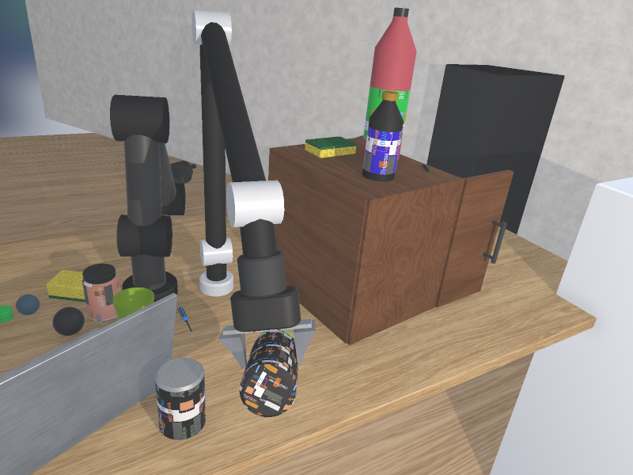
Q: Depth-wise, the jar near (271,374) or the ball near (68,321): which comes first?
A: The jar
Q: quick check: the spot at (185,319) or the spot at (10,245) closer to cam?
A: The spot at (185,319)
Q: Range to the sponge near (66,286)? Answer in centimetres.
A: Roughly 103.7 centimetres
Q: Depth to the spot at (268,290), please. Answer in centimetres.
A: Roughly 62.8 centimetres
